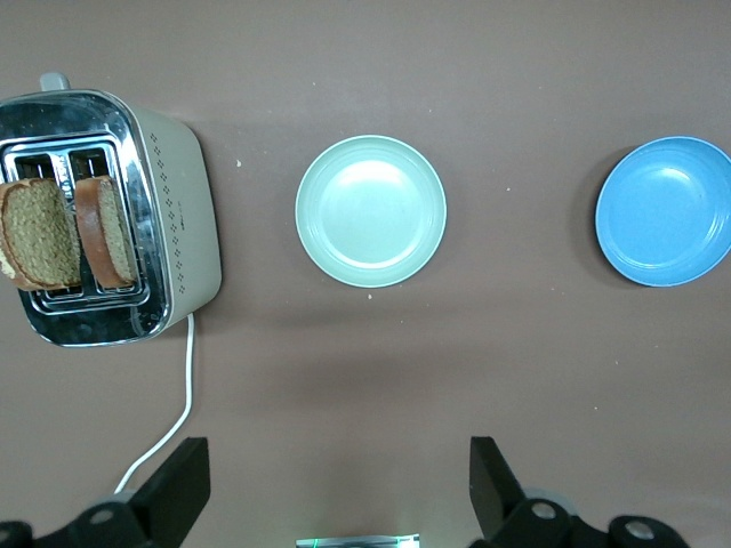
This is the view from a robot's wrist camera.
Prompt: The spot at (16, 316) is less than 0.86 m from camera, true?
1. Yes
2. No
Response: 1

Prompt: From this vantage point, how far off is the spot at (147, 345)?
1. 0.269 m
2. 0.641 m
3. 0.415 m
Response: 2

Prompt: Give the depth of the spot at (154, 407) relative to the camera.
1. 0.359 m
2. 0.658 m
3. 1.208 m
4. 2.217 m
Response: 2

